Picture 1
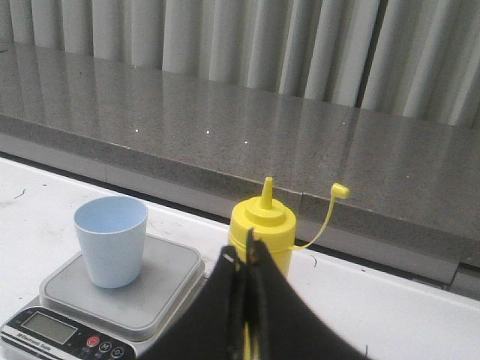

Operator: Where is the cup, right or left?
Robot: Left.
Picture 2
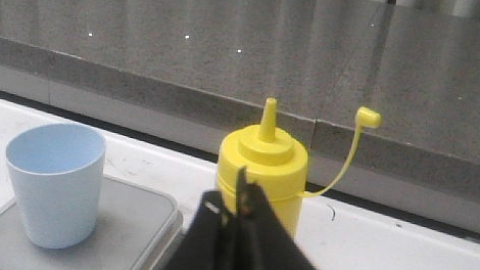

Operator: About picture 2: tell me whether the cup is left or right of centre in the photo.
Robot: Left.
